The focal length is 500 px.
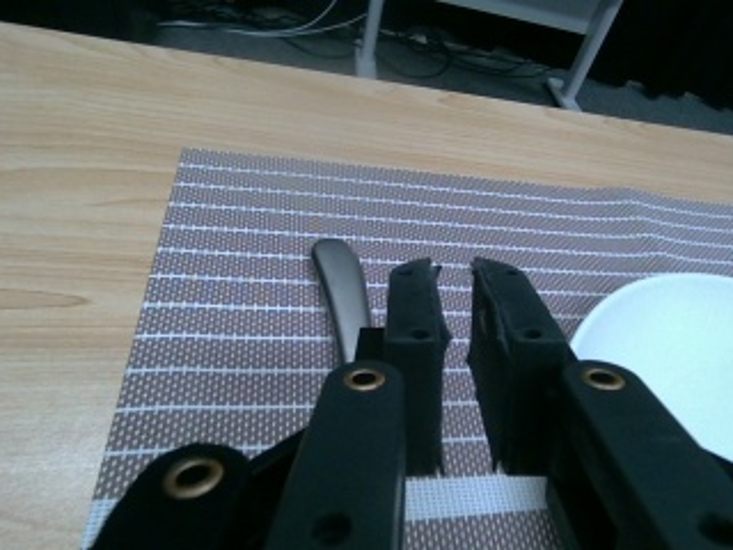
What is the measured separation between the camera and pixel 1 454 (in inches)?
5.38

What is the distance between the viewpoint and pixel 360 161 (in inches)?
9.77

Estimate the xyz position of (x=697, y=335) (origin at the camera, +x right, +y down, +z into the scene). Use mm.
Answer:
(138, 25, 197)

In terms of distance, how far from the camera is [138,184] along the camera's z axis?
211 millimetres

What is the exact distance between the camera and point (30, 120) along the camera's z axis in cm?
22.6

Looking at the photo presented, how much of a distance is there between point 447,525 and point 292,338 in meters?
0.078

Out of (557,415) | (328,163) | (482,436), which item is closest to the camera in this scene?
(557,415)

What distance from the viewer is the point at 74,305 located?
169 millimetres

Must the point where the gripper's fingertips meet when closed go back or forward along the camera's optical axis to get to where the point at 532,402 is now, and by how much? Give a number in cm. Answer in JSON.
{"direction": "back", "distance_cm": 3.8}

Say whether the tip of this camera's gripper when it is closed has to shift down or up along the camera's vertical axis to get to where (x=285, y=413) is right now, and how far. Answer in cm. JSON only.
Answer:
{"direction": "down", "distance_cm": 3.5}

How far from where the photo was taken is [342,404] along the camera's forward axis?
0.065 m

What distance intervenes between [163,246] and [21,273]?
0.044m

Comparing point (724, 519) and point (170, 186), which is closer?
point (724, 519)

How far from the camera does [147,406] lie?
15.1 centimetres

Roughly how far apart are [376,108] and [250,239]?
0.415ft

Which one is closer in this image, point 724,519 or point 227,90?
point 724,519

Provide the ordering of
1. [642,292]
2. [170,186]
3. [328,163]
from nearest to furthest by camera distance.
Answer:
1. [642,292]
2. [170,186]
3. [328,163]

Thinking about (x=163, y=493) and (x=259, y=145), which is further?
(x=259, y=145)

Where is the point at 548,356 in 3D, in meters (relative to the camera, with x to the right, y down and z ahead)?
(0.027, 0.012, 0.073)

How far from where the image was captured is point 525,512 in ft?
0.483

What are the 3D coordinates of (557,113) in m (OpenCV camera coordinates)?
(0.128, -0.108, 0.323)

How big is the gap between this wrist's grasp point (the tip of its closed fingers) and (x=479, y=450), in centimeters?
6.9

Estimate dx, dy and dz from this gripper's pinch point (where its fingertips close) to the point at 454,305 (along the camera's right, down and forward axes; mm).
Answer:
(17, 5, 83)

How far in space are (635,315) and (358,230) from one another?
0.118 meters

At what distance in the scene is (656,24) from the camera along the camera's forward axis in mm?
1785

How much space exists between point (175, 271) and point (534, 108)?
9.87 inches

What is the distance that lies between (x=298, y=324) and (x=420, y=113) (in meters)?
0.167
